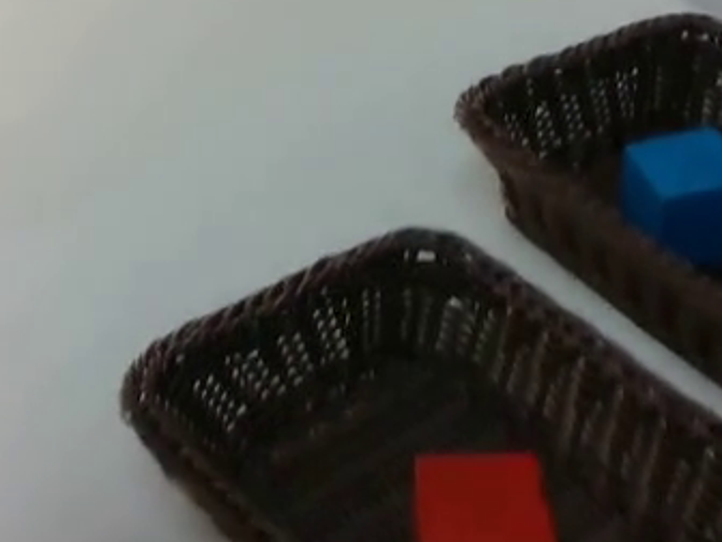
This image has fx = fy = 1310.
From where this photo was taken, how far away is the spot at pixel 188,540? 56.4 cm.
For this image, determine the depth of the spot at pixel 643,317. 66.5 cm.
With the spot at pixel 677,222 as zero, what's the depth of the spot at pixel 267,29? 26.1 cm.
